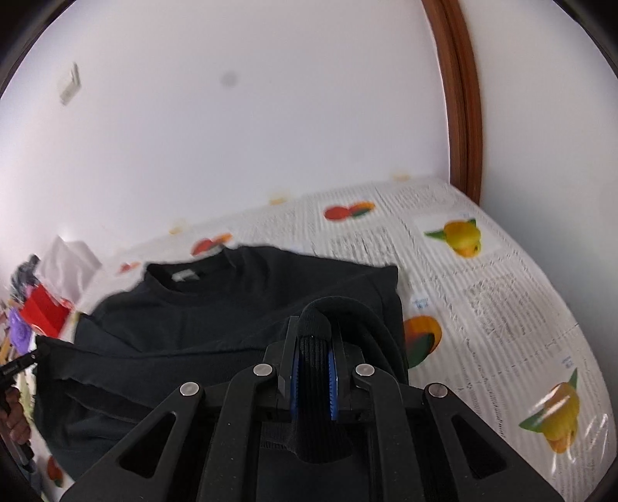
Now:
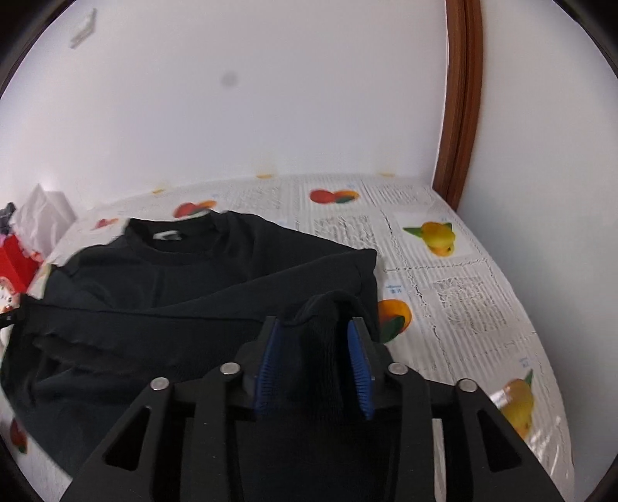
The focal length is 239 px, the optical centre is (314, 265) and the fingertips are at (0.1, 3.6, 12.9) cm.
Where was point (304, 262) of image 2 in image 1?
[321, 288]
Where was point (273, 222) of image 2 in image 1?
[288, 250]
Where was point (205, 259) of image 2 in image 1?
[223, 296]
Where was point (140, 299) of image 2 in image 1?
[165, 341]
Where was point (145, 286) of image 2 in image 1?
[168, 328]
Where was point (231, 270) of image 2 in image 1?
[249, 304]
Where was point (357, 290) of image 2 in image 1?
[379, 312]
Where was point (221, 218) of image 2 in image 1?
[234, 254]
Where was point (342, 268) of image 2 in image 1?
[360, 290]
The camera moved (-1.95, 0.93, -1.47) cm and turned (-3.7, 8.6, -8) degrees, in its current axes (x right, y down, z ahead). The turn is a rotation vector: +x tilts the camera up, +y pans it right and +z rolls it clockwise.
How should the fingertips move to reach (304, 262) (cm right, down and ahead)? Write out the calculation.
Same point in image 1: (321, 288)
Lens distortion: small
With the camera's turn undone = (321, 288) rotated by (3.7, -8.6, 8) degrees = (283, 271)
Shift in x = 283 − 304 = -21 px
Pixels from centre = 283 − 314 = -31 px
Depth = (focal length × move right − pixels from centre × move ahead) ÷ shift = (239 × (-1.95) − (-31) × (-1.47)) ÷ (-21) = (-466.05 − 45.57) ÷ (-21) = -511.62 ÷ (-21) = 24.4 cm
Right of the camera = (x − centre x) × depth ÷ focal length = (304 − 314) × 24.4 ÷ 239 = -1.0 cm
Down from the camera = (y − centre y) × depth ÷ focal length = (262 − 265) × 24.4 ÷ 239 = -0.3 cm
Offset = (right, down, depth) − fingertips = (-1.0, -0.3, 24.4) − (0.1, 3.6, 12.9) = (-1.1, -3.9, 11.5) cm
Is that point where the fingertips would close? no
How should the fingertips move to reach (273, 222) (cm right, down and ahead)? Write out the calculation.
Same point in image 1: (288, 250)
Lens distortion: small
With the camera's turn undone = (288, 250) rotated by (3.7, -8.6, 8) degrees = (254, 228)
Shift in x = 254 − 273 = -19 px
Pixels from centre = 254 − 314 = -60 px
Depth = (focal length × move right − pixels from centre × move ahead) ÷ shift = (239 × (-1.95) − (-60) × (-1.47)) ÷ (-19) = (-466.05 − 88.2) ÷ (-19) = -554.25 ÷ (-19) = 29.2 cm
Right of the camera ≈ -5.2 cm
Down from the camera ≈ -5.3 cm
Offset = (right, down, depth) − fingertips = (-5.2, -5.3, 29.2) − (0.1, 3.6, 12.9) = (-5.3, -8.9, 16.3) cm
Is that point where the fingertips would close? no
